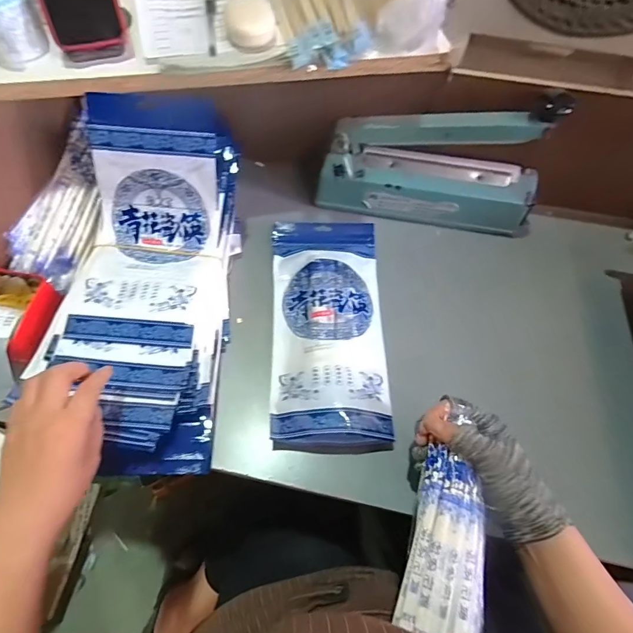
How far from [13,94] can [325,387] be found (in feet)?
1.556

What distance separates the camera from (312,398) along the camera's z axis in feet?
1.406

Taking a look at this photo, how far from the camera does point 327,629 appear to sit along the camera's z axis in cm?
24.7

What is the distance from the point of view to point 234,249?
21.82 inches

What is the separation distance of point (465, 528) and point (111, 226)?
0.524 m

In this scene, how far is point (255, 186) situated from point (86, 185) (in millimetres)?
258

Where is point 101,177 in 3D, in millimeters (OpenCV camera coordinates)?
(-268, -172, 473)

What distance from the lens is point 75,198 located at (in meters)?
0.520

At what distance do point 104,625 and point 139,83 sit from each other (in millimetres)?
999

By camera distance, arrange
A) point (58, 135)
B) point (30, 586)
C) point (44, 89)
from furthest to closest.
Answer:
point (58, 135) > point (44, 89) > point (30, 586)

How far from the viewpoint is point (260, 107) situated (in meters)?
0.628

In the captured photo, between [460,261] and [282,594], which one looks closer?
[282,594]

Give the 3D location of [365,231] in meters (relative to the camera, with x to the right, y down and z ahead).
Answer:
(0.068, -0.123, 0.577)

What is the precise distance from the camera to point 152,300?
1.466ft

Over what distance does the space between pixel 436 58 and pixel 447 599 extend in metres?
0.566

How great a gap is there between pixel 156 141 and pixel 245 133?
0.229 metres

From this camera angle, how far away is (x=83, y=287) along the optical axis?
1.472 ft

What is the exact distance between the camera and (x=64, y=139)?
55.3 cm

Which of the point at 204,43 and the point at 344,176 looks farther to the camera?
the point at 344,176

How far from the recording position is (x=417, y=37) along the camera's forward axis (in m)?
0.457

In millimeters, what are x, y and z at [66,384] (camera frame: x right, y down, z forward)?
(-223, 61, 332)

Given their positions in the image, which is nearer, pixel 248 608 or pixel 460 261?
pixel 248 608

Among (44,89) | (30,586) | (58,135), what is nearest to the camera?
(30,586)
